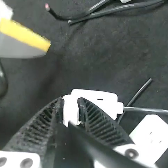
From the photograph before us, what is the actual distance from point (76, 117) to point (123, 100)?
0.257ft

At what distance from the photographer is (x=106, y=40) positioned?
19.8 cm

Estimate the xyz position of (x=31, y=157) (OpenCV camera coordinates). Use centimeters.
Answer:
(-2.4, 3.4, 7.3)

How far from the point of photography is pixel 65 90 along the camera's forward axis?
0.611ft

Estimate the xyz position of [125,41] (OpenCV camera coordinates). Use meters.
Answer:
(0.051, -0.052, 0.197)

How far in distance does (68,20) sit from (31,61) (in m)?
0.071

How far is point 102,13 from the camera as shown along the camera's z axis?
0.205 metres

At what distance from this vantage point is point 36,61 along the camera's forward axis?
19.5 centimetres

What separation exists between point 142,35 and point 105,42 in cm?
4.6

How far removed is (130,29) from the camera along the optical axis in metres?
0.201

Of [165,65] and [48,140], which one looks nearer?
[48,140]

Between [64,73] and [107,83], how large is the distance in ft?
0.171

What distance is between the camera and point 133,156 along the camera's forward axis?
0.077m

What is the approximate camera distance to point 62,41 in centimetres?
20.0

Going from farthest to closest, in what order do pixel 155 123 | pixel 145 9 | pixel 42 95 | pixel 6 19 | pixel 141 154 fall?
pixel 145 9
pixel 42 95
pixel 155 123
pixel 6 19
pixel 141 154

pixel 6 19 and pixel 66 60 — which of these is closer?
pixel 6 19

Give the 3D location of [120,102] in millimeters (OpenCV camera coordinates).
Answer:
(41, 21, 180)

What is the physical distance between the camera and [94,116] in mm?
112

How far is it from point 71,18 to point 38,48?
93mm

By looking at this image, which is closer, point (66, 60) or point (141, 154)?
point (141, 154)

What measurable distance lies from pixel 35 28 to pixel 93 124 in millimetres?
159

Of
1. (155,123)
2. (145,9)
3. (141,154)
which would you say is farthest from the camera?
(145,9)

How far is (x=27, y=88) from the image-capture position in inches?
7.40
